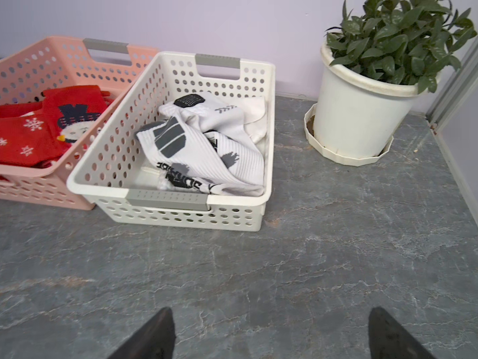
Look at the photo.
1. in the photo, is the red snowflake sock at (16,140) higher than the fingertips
Yep
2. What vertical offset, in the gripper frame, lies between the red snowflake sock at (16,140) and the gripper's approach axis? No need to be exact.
Up 11 millimeters
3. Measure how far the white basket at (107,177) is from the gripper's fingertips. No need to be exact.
282 millimeters
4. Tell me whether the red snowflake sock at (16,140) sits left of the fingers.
Yep
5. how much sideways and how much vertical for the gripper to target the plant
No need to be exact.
Right 148 millimeters; up 118 millimeters
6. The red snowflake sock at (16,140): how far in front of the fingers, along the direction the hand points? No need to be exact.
243 millimeters
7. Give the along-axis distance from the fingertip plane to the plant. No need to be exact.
246 millimeters
